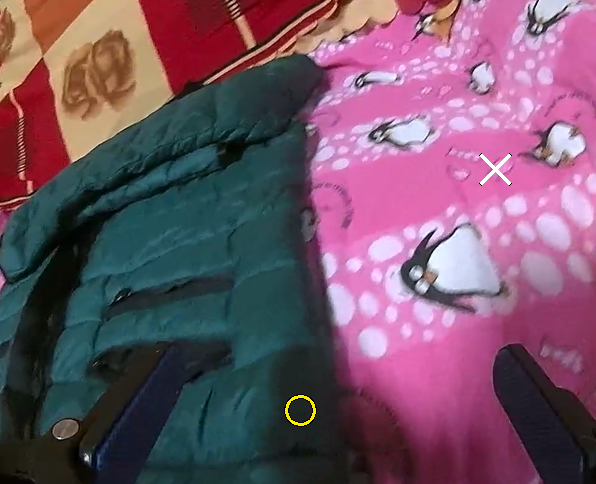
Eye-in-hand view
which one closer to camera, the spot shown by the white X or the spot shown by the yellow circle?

spot shown by the yellow circle

